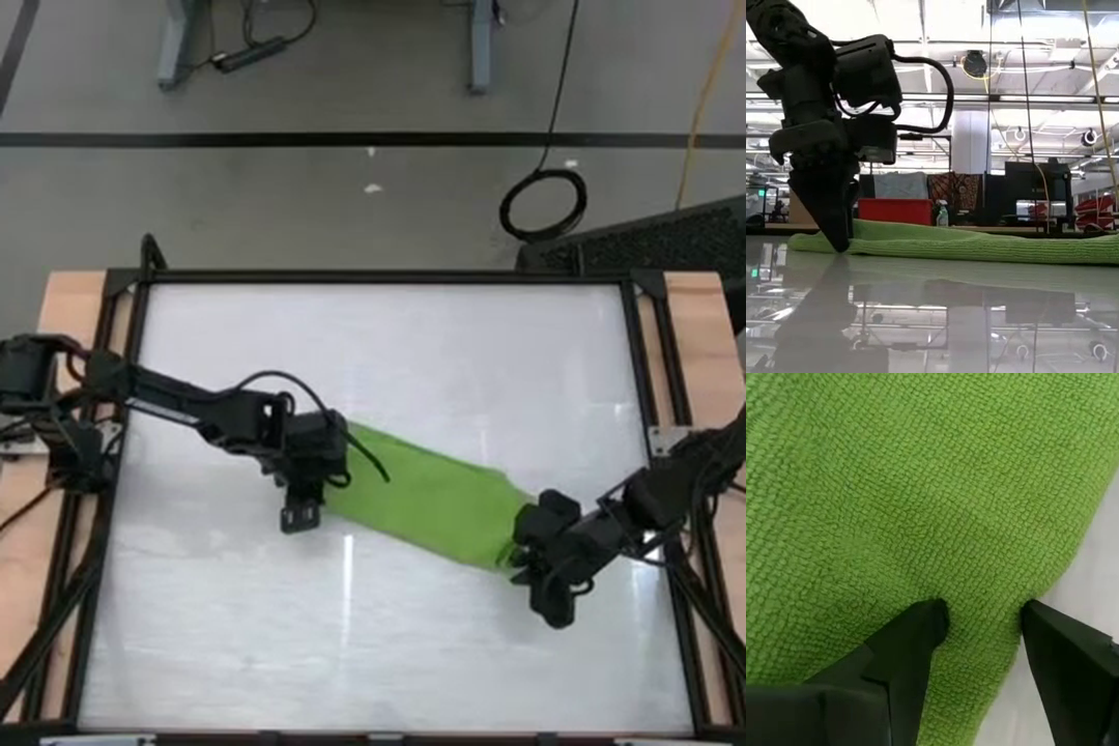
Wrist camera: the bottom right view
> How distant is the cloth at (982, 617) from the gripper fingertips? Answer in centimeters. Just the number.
0.4
